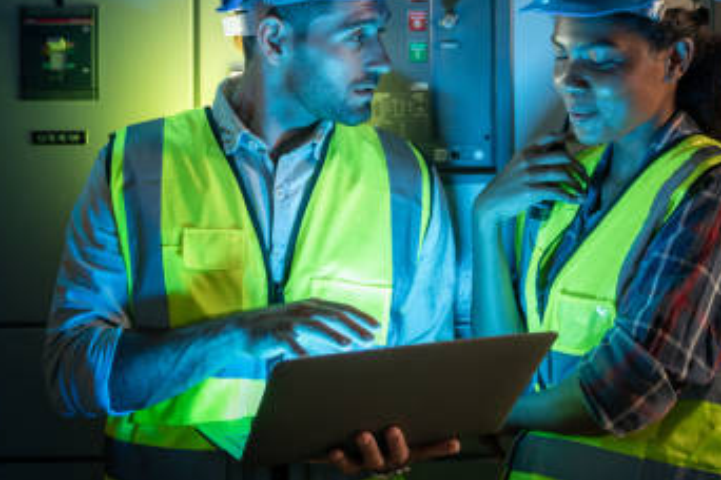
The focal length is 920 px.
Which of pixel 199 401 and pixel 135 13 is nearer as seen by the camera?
pixel 199 401

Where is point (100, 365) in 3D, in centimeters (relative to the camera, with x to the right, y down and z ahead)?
(-43, 21, 157)

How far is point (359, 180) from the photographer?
175 cm

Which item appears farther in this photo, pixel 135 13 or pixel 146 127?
pixel 135 13

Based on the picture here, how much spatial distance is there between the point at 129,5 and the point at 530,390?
1.33 metres

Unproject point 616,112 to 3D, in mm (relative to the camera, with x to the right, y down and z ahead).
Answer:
(455, -226, 1596)

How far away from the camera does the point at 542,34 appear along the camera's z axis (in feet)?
7.30

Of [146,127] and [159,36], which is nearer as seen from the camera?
[146,127]

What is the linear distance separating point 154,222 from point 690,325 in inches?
36.7

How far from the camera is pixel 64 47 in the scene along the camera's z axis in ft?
7.37

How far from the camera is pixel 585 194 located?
1.72 metres

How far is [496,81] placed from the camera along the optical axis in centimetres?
222

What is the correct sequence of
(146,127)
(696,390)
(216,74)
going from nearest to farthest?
(696,390) → (146,127) → (216,74)

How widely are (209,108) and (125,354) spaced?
0.51m

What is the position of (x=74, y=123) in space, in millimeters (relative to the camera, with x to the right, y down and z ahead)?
(-696, -287, 2276)

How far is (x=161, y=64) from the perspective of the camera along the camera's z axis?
7.37 feet

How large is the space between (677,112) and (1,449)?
5.81 feet

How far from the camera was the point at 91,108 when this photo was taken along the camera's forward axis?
2270 mm

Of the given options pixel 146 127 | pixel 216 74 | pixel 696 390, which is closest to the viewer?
pixel 696 390

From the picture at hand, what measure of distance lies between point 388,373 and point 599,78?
2.18 ft

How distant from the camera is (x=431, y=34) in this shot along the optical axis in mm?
2215

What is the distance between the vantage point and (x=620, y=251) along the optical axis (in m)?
1.54

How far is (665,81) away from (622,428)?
24.5 inches
